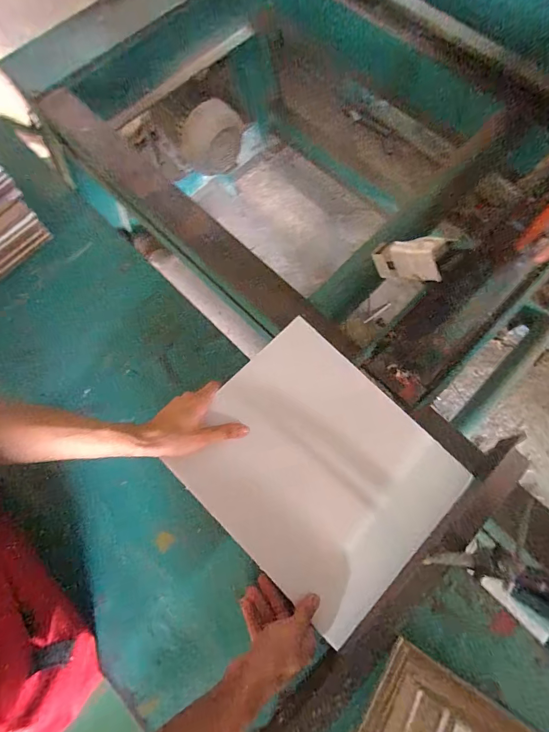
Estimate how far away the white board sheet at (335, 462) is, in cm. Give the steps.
Opposite edges: (219, 388), (407, 563)
Actual size ≈ 34.9 cm
Size in the image = √((407 - 219)² + (563 - 388)²) = 257 px
Focal length ≈ 360 px
Depth = focal length × actual size / size in the image = 360 × 34.9 / 257 = 48.9 cm
